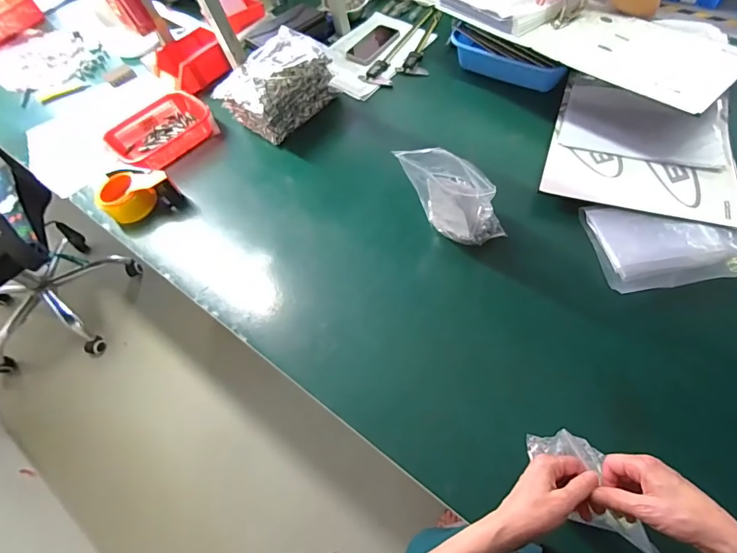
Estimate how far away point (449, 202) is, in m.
0.646
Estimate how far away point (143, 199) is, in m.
0.807
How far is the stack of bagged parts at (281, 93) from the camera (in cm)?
93.9
